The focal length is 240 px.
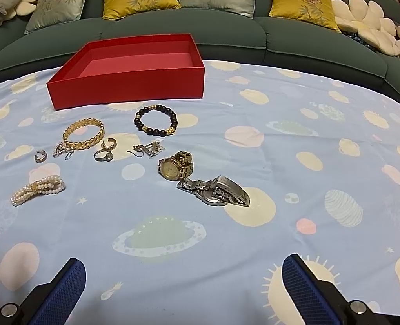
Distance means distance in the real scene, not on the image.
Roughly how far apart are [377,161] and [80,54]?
1.862ft

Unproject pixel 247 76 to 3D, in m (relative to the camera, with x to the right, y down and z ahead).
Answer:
(0.091, -0.165, 0.434)

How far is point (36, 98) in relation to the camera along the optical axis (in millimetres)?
361

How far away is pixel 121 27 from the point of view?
917mm

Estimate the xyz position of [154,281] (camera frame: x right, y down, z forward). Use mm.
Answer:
(-32, 85, 158)

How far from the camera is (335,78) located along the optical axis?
95.5cm

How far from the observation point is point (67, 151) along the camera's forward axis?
261 mm

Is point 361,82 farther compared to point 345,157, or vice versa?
point 361,82

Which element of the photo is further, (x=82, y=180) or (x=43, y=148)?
(x=43, y=148)

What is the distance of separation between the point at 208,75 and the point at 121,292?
38.7 centimetres

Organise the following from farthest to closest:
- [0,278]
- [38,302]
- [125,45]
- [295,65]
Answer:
[295,65] > [125,45] > [0,278] > [38,302]

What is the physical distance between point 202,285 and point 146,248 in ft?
0.174

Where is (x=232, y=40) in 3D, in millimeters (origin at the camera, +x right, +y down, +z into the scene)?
(142, -509, 907)

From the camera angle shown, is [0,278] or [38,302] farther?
[0,278]

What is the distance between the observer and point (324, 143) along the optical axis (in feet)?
0.961

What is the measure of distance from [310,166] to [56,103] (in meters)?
0.370

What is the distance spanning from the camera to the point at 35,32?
98.8cm

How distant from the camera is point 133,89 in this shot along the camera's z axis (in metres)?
0.333

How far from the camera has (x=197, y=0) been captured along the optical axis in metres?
1.131

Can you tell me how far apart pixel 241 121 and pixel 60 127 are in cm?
25.1

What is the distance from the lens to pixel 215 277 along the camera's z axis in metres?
0.162

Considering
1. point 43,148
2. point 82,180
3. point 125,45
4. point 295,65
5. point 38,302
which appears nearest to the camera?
point 38,302

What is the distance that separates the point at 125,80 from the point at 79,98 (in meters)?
0.080
